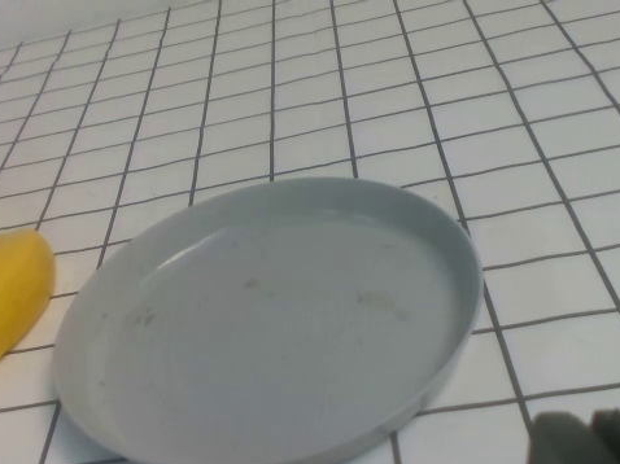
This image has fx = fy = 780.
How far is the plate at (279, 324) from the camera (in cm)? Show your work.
True size ≈ 18.6 cm
Opposite edges: (60, 393), (480, 270)
Size in the image = √((480 − 60)² + (393 − 270)²) = 438 px
Distance = focal length × true size / size in the image = 780 × 18.6 / 438 = 33.1 cm
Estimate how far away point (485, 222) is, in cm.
38.4
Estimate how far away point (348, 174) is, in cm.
44.5
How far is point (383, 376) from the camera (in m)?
0.320
